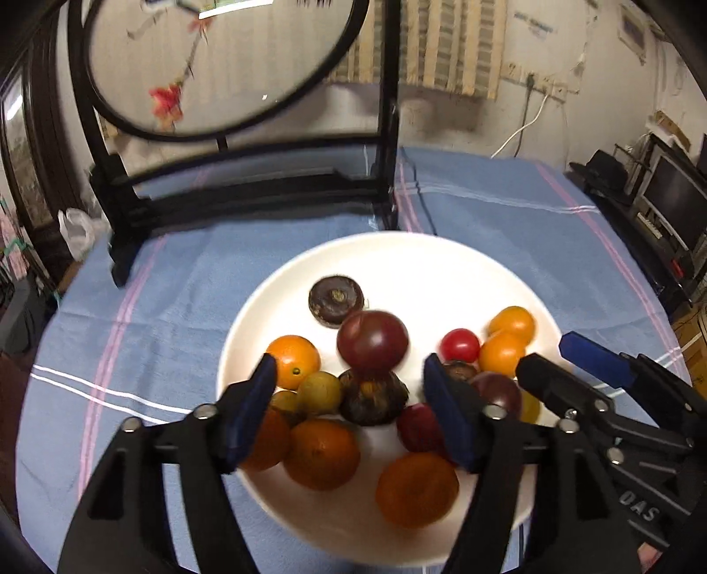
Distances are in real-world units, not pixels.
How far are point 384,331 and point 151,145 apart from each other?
1.194m

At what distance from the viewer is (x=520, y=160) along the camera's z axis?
46.9cm

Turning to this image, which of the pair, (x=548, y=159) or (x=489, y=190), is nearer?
(x=489, y=190)

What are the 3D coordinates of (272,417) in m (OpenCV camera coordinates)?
(-0.038, 0.063, 0.121)

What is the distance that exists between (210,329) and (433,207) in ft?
0.987

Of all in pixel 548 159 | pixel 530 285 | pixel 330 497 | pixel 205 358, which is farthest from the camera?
pixel 548 159

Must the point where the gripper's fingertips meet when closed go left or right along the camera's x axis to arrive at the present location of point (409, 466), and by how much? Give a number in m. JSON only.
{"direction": "right", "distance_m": 0.031}

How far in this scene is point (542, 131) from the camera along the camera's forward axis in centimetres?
75.2

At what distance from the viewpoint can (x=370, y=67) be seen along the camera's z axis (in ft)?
1.950

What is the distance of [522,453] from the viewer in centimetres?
5.3

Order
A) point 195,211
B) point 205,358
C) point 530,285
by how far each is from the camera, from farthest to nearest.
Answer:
point 195,211
point 530,285
point 205,358

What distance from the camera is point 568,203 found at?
363mm

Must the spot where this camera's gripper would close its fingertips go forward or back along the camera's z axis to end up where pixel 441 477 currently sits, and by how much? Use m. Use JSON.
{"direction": "back", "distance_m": 0.025}

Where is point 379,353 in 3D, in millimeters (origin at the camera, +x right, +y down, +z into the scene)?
(18, 39, 162)

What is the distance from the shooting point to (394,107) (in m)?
0.210

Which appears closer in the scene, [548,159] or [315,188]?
[315,188]

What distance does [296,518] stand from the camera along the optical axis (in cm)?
10.5

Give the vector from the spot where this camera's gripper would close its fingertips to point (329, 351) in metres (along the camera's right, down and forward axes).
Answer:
(-0.015, 0.011, 0.069)

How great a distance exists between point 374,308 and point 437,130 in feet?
2.979

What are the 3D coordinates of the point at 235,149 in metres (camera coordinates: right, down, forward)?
(-0.117, -0.144, 0.233)

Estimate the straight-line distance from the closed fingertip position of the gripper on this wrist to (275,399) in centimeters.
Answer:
5.5

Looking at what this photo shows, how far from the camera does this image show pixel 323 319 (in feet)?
0.665

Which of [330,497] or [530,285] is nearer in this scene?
[330,497]

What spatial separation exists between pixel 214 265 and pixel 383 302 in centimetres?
18.0

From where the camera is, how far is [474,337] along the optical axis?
177 millimetres

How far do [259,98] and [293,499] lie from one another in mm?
315

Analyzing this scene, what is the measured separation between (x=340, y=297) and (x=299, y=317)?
3.7 centimetres
